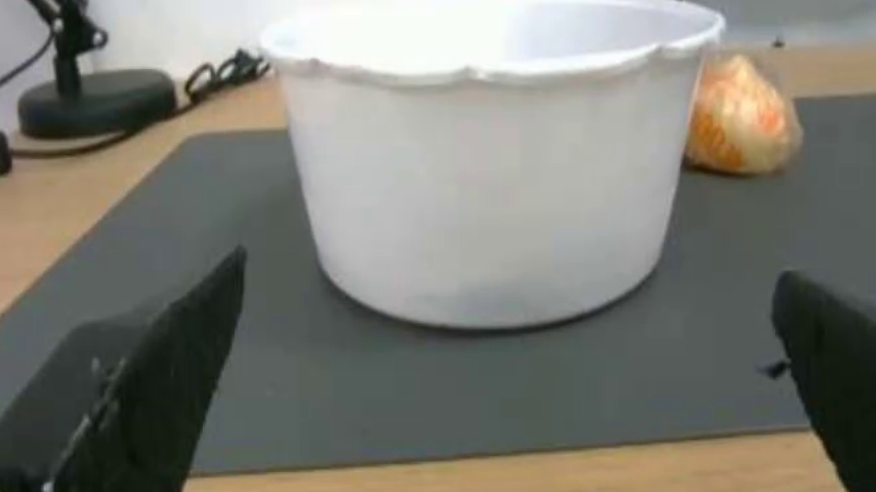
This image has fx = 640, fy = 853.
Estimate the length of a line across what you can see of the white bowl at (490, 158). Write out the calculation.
True size ≈ 18.0 cm
Opposite edges: (297, 158), (680, 158)
Size in pixels = 680 - 297 = 383 px
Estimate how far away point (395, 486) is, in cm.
23.0
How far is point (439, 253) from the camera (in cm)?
28.4
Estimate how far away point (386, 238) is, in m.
0.286
